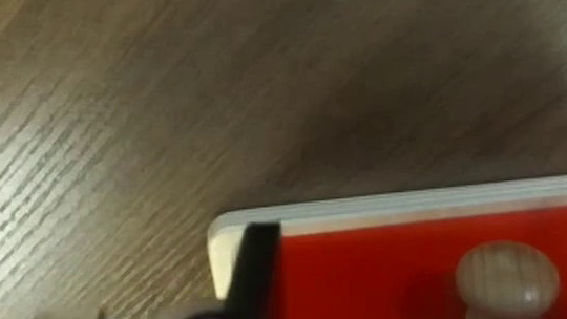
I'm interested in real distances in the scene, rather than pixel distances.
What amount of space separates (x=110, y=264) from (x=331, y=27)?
0.339ft

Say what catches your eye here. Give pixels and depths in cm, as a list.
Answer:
- knob (507,282): 16.4 cm

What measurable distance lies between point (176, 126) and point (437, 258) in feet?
0.259

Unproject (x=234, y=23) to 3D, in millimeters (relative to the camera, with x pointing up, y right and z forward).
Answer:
(34, -12, 197)

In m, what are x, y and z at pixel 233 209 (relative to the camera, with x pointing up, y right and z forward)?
(-0.015, -0.014, 0.230)

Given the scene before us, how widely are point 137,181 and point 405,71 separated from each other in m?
0.082

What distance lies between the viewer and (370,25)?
0.197 metres

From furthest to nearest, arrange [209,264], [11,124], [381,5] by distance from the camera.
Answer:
1. [209,264]
2. [11,124]
3. [381,5]

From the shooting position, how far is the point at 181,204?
9.03 inches

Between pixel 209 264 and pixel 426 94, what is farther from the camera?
pixel 209 264

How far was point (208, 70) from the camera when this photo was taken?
0.205 m

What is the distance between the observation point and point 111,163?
0.221m

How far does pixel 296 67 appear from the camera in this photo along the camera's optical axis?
20.4 cm

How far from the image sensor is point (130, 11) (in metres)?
0.196

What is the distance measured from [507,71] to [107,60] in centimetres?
10.5

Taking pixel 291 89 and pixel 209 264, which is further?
pixel 209 264

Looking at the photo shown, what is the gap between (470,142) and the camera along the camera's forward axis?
21.7 centimetres

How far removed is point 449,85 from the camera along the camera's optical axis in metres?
0.206
